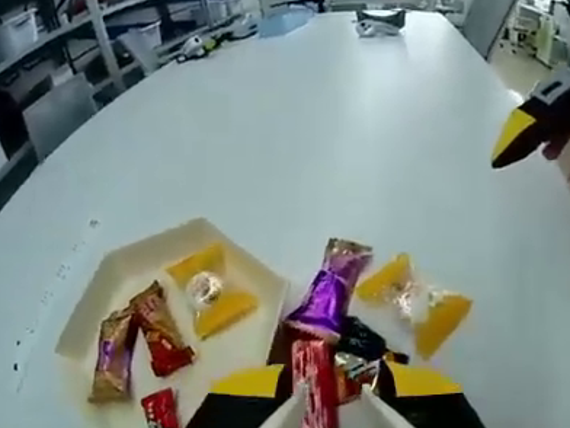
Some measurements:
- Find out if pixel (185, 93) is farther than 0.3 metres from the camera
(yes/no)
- Yes.
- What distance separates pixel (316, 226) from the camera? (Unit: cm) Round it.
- It's 28 centimetres away.
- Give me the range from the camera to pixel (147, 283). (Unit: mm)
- The camera is 262 millimetres from pixel (147, 283).
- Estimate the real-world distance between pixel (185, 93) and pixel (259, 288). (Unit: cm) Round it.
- Around 63 centimetres.
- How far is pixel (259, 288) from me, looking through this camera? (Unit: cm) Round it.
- 22 centimetres or so.
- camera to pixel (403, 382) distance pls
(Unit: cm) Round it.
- About 8 centimetres.
